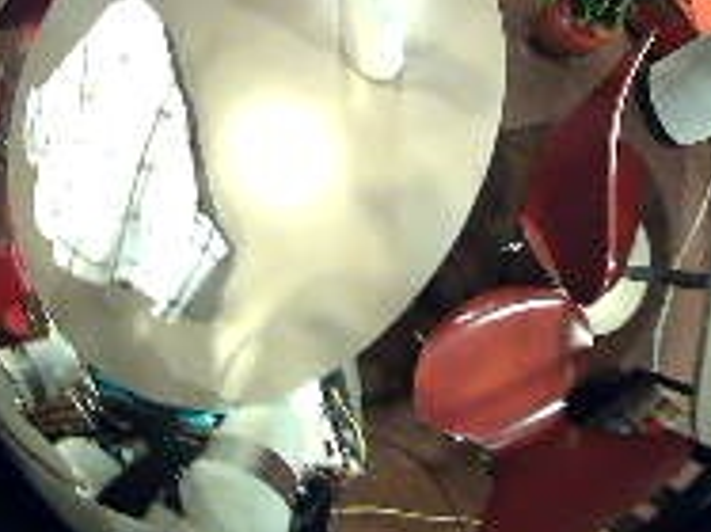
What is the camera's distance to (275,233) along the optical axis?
29.8 cm

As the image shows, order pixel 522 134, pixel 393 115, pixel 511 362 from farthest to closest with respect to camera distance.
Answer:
pixel 522 134, pixel 511 362, pixel 393 115

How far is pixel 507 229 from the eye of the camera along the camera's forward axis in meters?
1.033

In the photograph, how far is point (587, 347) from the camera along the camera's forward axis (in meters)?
0.650

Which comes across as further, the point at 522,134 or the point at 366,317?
the point at 522,134

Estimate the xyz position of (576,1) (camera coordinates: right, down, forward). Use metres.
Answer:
(0.768, -0.922, 0.516)

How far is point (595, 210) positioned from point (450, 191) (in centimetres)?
20.9

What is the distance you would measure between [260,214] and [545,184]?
0.487m

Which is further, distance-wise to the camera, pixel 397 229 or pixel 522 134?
pixel 522 134

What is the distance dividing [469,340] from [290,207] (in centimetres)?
54.9

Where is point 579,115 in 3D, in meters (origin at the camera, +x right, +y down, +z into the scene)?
(0.398, -0.248, 0.357)

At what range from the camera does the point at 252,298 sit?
310mm

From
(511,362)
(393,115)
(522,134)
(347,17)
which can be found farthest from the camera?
(522,134)

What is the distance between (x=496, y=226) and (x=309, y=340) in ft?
3.138

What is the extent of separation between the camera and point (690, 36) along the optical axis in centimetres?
45.1

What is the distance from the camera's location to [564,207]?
0.370 metres

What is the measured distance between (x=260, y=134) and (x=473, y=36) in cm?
27.6

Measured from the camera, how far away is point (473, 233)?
3.427 feet

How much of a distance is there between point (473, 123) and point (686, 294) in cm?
204.9

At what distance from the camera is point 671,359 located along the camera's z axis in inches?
43.91

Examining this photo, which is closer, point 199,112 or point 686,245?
point 199,112

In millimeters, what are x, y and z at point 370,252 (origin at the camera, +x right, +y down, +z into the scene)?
(15, -13, 293)

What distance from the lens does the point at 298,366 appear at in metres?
0.318
